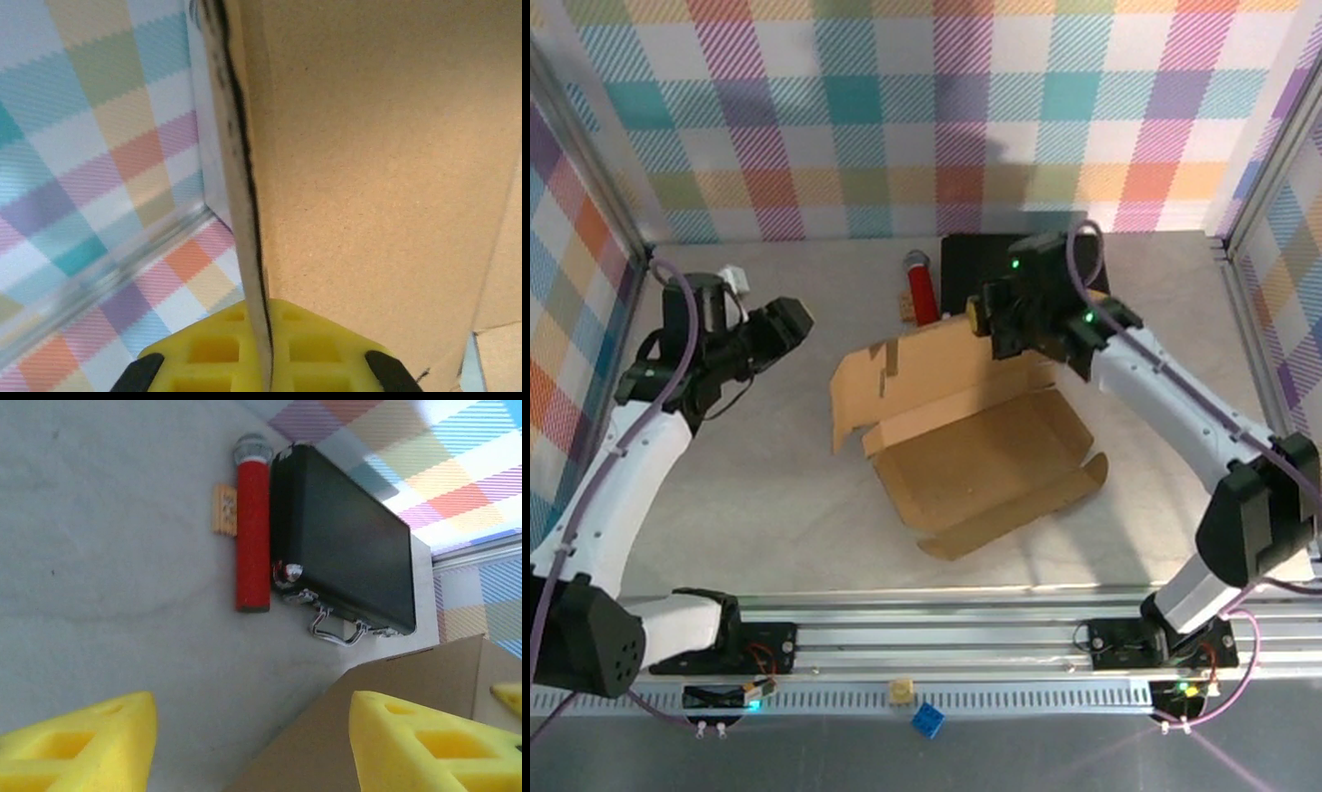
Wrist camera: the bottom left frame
Query: Determine whether the red mic near 252,529 is narrower than 4 inches.
[A] Yes
[B] No
Result: [A] Yes
Query: Which has the lower depth value, the red mic near 252,529 or the black case near 347,539?
[A] the red mic
[B] the black case
Result: [A] the red mic
